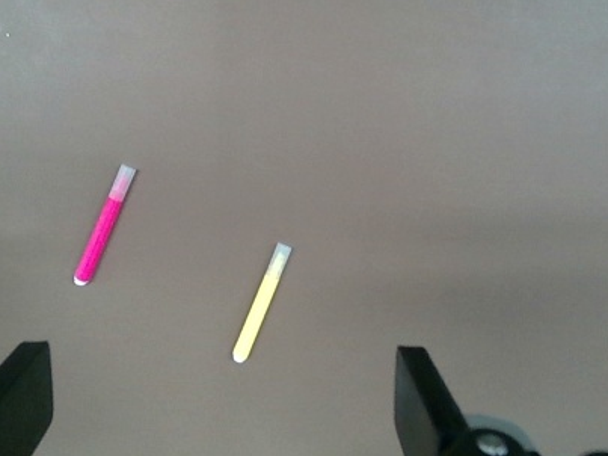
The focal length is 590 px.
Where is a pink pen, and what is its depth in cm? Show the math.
Position in the image: (91, 257)
Opposite edges: (80, 284), (129, 166)
Size in the image = sqrt((129 - 80)**2 + (284 - 166)**2) = 128 px
Physical size ~ 13.3 cm
Depth = focal length * physical size / size in the image = 590 * 13.3 / 128 = 61.3 cm
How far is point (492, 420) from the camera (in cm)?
62.7
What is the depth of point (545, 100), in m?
0.596
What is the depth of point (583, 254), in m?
0.612
